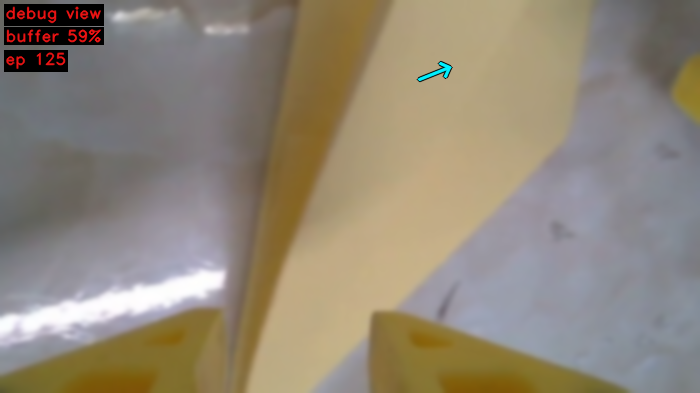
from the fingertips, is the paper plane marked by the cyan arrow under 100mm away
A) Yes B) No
A
